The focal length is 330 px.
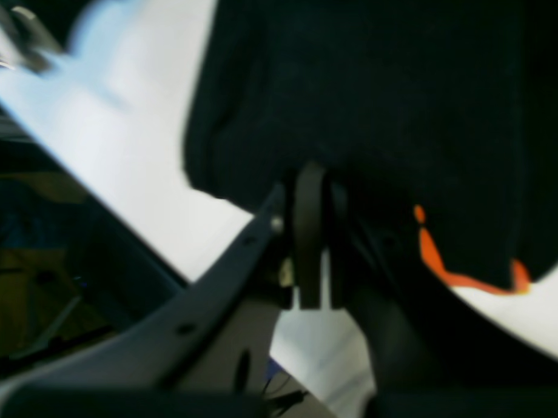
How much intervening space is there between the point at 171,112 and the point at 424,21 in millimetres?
212

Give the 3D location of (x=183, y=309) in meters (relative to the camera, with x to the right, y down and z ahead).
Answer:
(-0.017, 0.019, 0.064)

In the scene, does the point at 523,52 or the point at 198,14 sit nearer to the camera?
the point at 523,52

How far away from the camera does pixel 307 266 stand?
0.318ft

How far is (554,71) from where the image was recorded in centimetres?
15.2

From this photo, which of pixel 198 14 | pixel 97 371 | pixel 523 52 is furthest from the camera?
pixel 198 14

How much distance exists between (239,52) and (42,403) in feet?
0.79

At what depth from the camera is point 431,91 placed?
0.18 meters

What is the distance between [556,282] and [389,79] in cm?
14.5

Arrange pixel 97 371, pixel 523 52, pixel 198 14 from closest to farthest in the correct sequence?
1. pixel 97 371
2. pixel 523 52
3. pixel 198 14

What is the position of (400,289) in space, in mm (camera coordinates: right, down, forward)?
(24, 16, 64)

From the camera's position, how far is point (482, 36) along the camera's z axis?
0.17 m

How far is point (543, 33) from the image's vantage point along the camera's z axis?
15.3 cm

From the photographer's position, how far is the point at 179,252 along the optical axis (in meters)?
0.31

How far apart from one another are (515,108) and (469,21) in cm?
5.5

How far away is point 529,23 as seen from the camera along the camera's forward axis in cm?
15.5

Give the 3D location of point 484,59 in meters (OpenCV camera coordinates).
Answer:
(0.111, -0.081, 0.166)

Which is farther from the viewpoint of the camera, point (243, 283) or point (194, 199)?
point (194, 199)

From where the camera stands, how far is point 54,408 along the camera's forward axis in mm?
38

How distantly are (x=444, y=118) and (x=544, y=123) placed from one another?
0.05m

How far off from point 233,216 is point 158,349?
216mm

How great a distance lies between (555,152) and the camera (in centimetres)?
15.1
